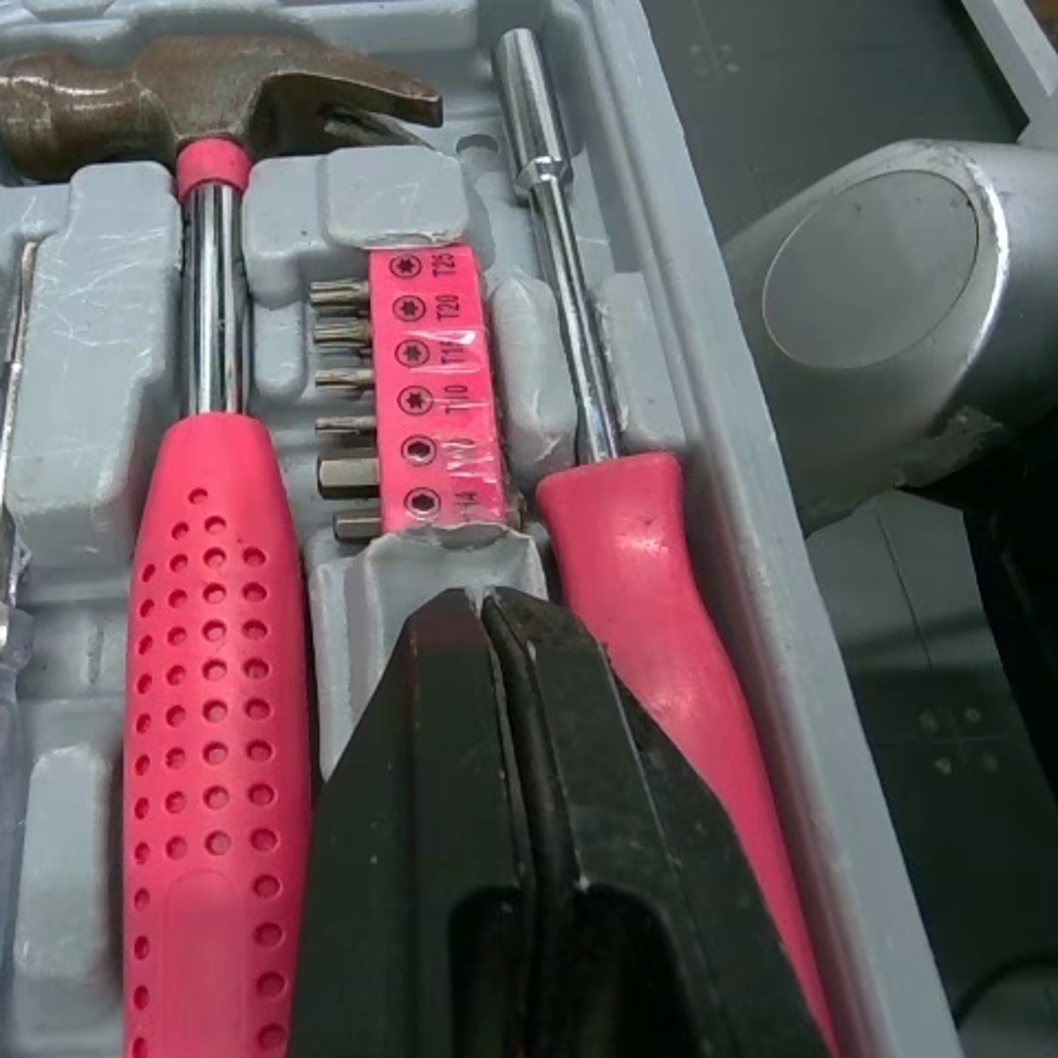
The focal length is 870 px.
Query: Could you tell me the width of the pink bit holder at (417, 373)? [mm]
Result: Around 16 millimeters, I'd say.
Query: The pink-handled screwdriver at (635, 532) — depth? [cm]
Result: The depth is 10.4 centimeters.
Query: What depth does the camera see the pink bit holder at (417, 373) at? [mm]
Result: The pink bit holder at (417, 373) sits about 116 millimeters away.
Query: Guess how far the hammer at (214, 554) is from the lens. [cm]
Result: 10.5 centimeters, roughly.
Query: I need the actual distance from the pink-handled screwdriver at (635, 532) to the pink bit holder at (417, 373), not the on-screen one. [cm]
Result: roughly 3.6 centimeters
